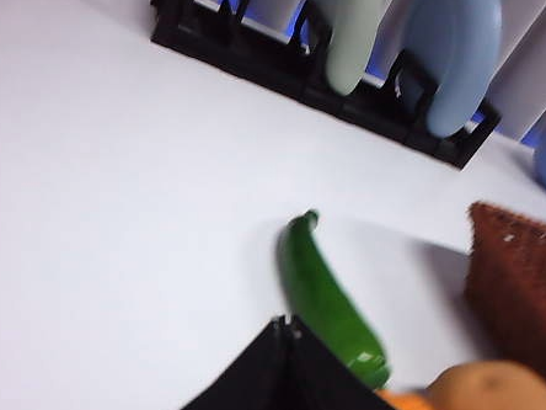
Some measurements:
If the end effector travels 0.2 m straight along where it's pointed, does it stop short of the potato near <510, 408>? (Y/N) N
How far forward along the tool axis does the cucumber near <328, 302> sit relative to the gripper's fingertips (m)? A rough figure will do. ~0.15 m
In this wrist-cam shot, is the potato near <510, 408> on the left or the right side of the fingers? right
